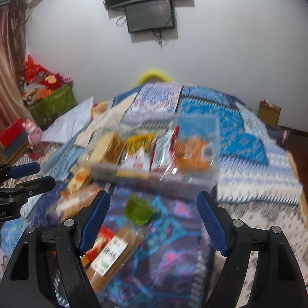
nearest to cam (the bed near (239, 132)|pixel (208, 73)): bed near (239, 132)
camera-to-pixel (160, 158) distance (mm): 248
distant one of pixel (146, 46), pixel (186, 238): pixel (146, 46)
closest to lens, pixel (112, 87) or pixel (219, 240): pixel (219, 240)
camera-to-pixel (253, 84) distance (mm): 1020
